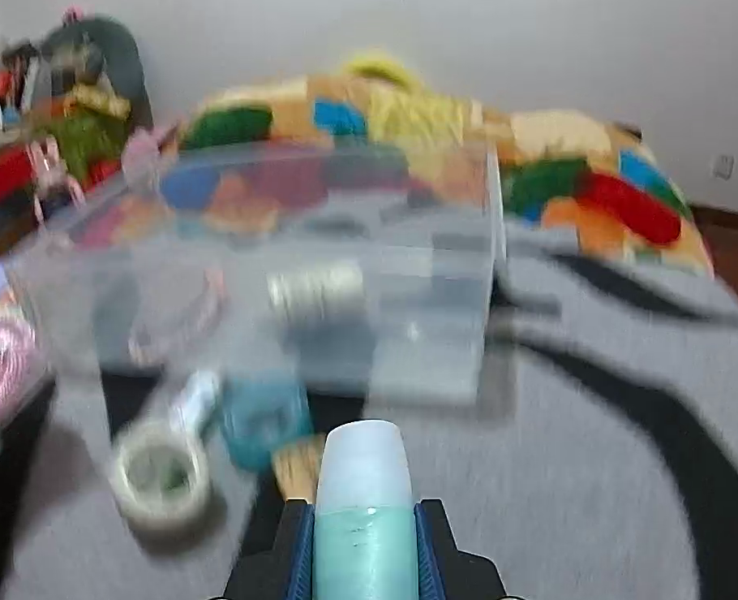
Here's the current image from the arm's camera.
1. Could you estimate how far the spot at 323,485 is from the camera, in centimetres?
11.3 cm
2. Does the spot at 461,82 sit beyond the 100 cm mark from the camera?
yes
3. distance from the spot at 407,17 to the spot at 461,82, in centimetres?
29.1 cm
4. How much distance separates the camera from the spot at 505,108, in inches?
64.2 in
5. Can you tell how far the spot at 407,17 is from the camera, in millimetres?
1496 mm
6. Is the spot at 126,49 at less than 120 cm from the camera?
no
